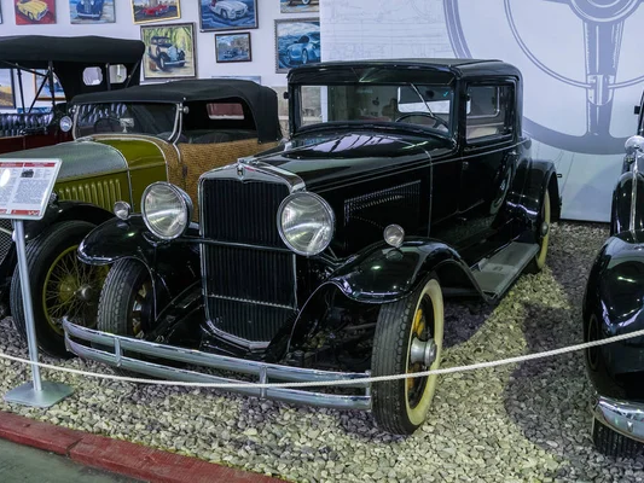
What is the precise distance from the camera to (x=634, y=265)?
2.51 m

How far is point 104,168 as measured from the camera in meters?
4.57

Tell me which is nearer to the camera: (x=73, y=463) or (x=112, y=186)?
(x=73, y=463)

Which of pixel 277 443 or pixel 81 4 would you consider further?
pixel 81 4

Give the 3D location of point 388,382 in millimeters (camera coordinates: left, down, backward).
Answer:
(-272, 575, -2667)

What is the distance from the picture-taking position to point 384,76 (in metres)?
4.00

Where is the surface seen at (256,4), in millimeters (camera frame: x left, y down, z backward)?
(901, -3280, -9043)

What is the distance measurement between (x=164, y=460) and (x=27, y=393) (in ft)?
3.63

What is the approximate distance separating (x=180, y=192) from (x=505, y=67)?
273cm

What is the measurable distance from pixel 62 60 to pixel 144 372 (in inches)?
179

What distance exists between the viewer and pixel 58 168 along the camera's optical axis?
3.28 meters

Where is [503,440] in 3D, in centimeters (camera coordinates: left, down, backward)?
(-82, 90, -295)

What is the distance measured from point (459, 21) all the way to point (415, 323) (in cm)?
507

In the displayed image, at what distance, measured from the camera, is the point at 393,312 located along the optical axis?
274 cm

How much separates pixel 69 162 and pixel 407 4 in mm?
4360

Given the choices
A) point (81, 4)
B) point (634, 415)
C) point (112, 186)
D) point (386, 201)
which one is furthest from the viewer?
point (81, 4)

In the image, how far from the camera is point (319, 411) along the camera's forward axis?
3.29 m

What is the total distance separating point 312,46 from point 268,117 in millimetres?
3339

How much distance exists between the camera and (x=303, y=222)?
2.91 metres

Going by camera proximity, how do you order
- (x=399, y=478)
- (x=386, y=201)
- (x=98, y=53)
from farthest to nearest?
1. (x=98, y=53)
2. (x=386, y=201)
3. (x=399, y=478)

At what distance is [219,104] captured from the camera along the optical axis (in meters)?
6.40

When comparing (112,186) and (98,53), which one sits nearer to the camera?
(112,186)

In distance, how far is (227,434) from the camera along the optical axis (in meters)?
3.08
